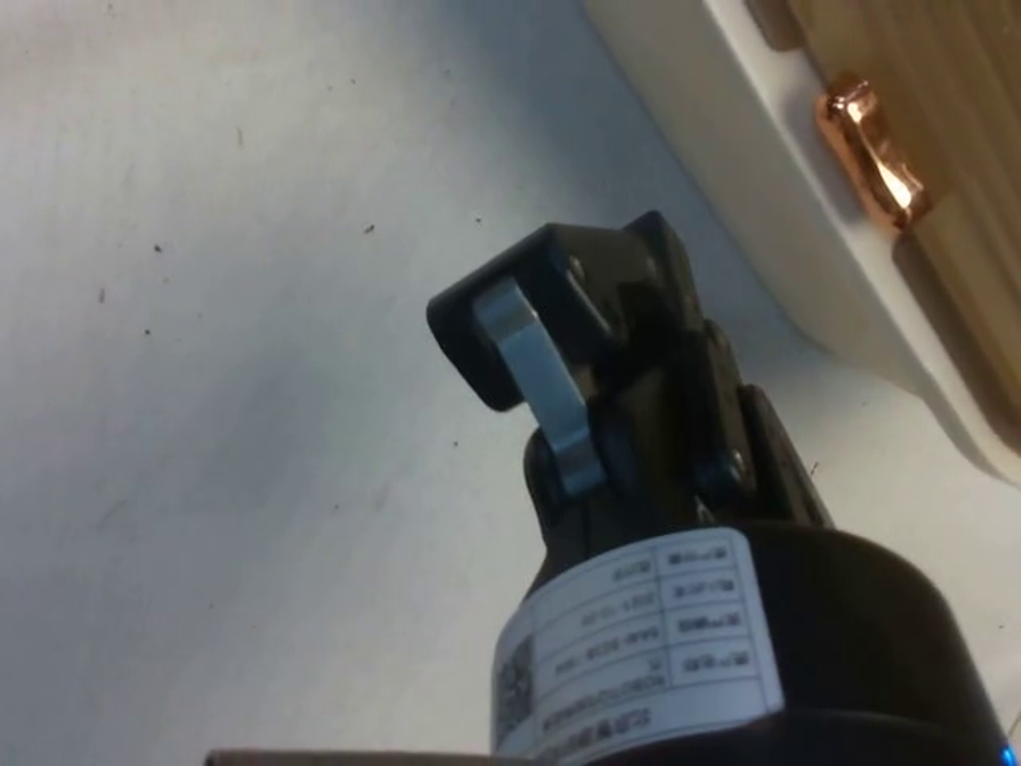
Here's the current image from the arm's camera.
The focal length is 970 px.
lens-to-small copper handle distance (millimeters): 233
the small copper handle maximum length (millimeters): 43
